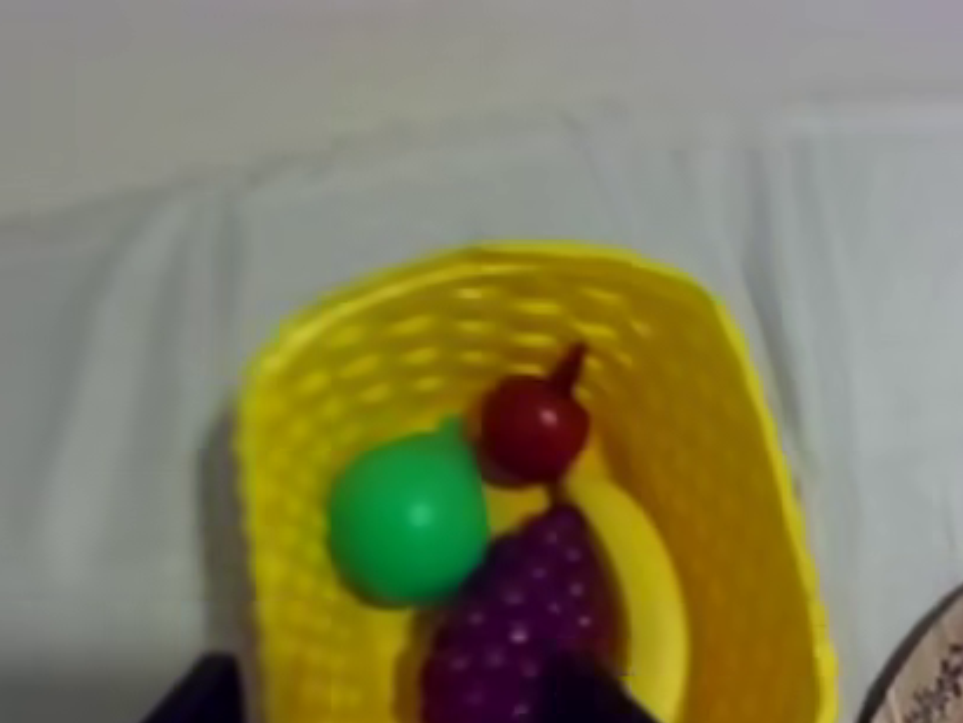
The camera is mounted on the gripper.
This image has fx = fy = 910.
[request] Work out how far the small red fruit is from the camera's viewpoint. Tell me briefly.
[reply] The small red fruit sits about 0.392 metres away.
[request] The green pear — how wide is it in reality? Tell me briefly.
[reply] Maybe 0.069 metres.
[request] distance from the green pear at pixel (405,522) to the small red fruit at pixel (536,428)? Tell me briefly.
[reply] About 0.074 metres.
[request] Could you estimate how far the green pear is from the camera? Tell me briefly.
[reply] Around 0.366 metres.
